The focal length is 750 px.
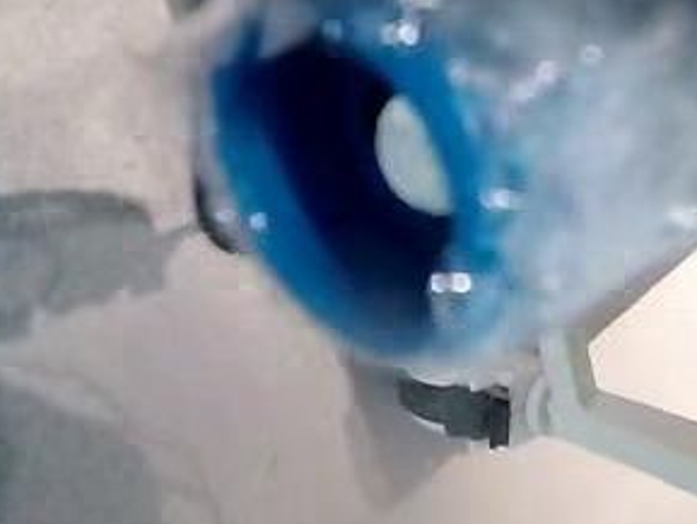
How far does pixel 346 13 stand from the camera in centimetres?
8.2

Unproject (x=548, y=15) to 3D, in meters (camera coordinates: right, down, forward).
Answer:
(0.020, -0.025, 0.074)

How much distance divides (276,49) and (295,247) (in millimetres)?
26

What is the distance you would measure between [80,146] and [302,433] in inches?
11.86

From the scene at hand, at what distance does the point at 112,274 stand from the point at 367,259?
52.4cm

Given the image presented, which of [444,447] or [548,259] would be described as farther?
[444,447]

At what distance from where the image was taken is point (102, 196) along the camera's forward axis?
0.580 m

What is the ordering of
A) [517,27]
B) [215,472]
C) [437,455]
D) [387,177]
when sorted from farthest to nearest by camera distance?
[437,455] → [215,472] → [387,177] → [517,27]

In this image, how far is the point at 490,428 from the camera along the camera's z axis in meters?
0.603

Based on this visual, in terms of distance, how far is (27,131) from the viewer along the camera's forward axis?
553 mm

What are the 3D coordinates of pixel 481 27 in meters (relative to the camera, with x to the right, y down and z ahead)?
(0.013, -0.023, 0.074)

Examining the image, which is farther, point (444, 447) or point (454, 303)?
point (444, 447)

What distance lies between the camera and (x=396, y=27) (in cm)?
7.6

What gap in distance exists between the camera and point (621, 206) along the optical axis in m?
0.081

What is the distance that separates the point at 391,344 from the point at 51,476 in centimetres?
56.1

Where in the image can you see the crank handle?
[387, 155]

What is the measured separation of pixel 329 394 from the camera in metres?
0.694

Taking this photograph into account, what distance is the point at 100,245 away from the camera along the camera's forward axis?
0.582 metres
